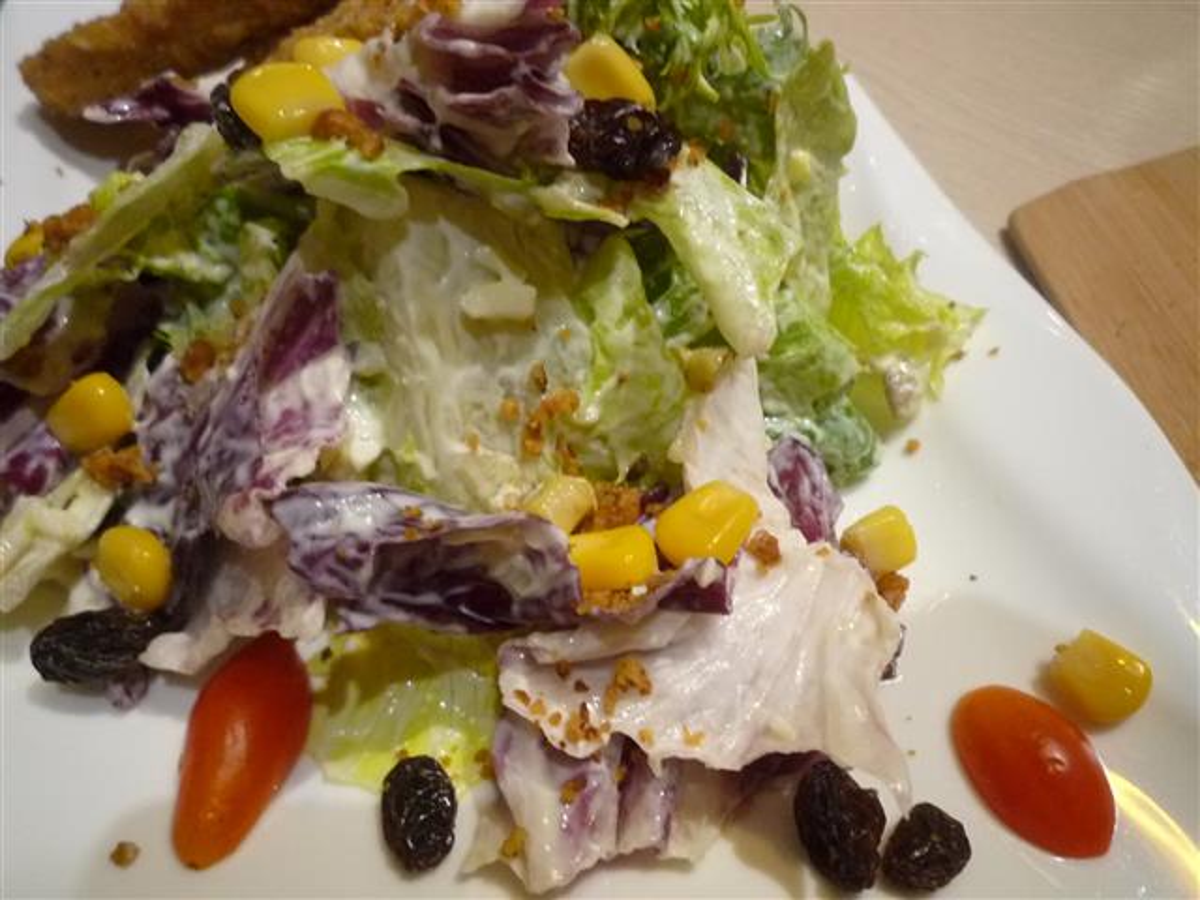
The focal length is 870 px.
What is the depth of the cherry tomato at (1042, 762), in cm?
14.0
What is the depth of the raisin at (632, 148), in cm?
14.7
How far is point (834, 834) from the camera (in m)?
0.13
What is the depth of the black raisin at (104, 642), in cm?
14.3
